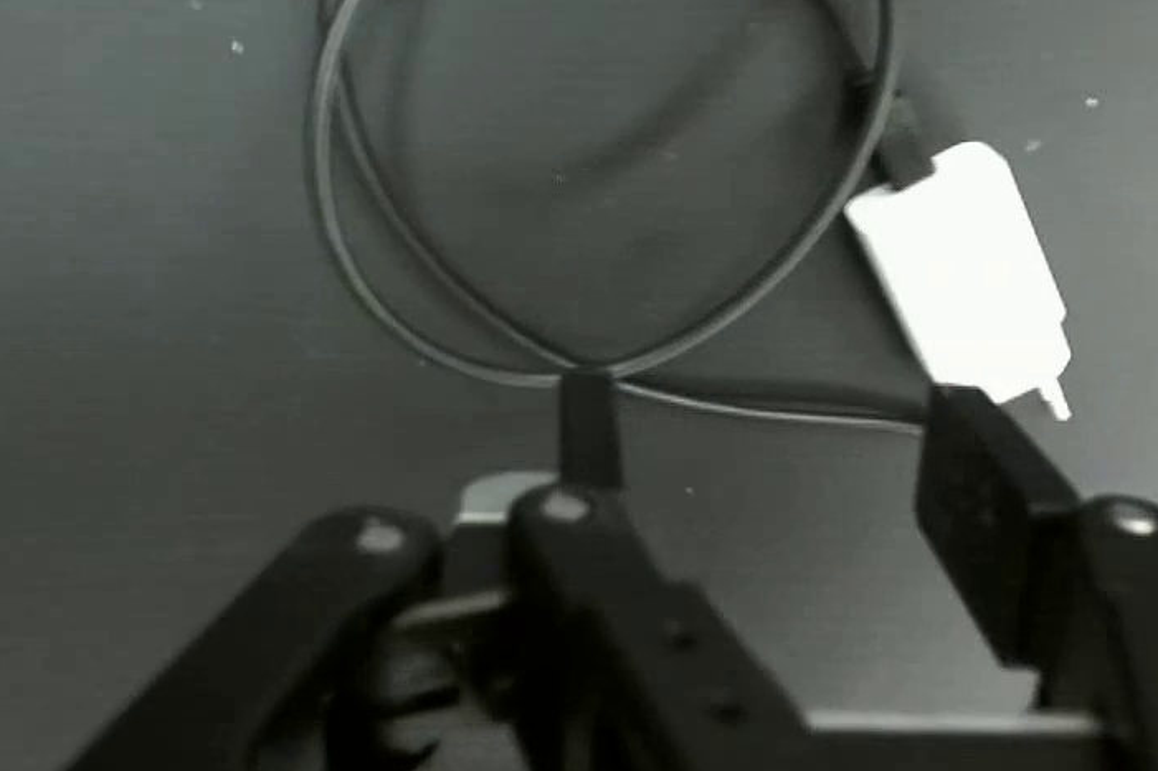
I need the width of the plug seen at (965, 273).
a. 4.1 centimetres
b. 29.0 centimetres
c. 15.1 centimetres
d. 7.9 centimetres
a
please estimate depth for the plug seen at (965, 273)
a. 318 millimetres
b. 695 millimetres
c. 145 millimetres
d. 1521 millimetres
a
